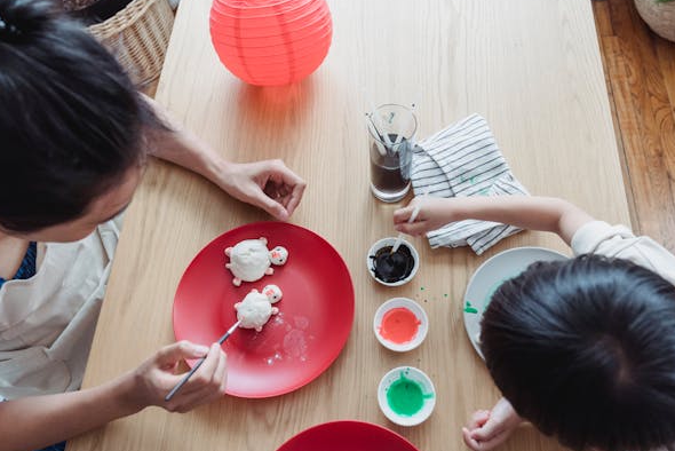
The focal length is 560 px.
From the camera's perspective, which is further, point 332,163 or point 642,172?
point 642,172

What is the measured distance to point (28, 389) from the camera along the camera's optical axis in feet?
3.66

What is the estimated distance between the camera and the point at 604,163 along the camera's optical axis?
1011 millimetres

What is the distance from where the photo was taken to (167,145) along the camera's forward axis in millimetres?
1009

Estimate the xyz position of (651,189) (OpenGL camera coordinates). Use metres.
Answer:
(1.05, 0.12, -1.86)

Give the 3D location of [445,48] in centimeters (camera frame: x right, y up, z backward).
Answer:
(22, 36, -114)

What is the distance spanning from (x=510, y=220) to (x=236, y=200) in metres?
0.49

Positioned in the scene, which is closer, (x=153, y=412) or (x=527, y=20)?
(x=153, y=412)

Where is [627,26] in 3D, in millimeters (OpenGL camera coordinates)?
(1131, 774, -2154)

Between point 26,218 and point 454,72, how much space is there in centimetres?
80

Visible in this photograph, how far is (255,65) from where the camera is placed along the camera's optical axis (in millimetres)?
1030

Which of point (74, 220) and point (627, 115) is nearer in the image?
point (74, 220)

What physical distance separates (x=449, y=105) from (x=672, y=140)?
127 cm

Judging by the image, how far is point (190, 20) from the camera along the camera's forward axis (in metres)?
1.21

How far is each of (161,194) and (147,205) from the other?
34 millimetres

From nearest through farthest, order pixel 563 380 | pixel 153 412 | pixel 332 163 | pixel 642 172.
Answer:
pixel 563 380 < pixel 153 412 < pixel 332 163 < pixel 642 172

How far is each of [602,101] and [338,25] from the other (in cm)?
56

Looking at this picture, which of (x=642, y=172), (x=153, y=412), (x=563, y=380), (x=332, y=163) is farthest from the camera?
(x=642, y=172)

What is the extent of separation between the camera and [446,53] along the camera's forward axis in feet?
3.73

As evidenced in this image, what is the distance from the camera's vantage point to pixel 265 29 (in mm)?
963

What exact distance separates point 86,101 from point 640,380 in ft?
2.33

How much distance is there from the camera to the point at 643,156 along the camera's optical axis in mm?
1911

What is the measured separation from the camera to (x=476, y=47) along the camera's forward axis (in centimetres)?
114
